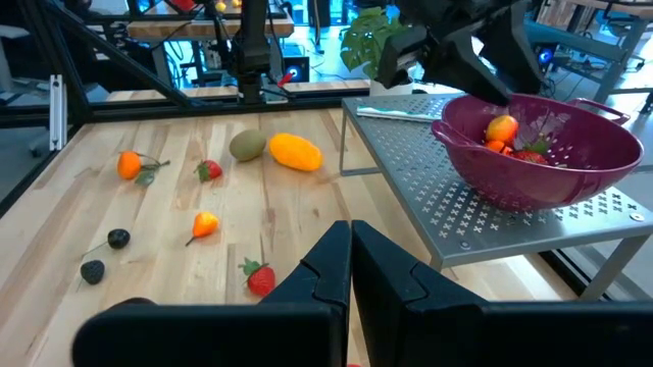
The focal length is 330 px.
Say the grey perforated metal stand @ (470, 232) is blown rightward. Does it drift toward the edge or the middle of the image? the edge
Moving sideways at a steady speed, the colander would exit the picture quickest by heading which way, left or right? right
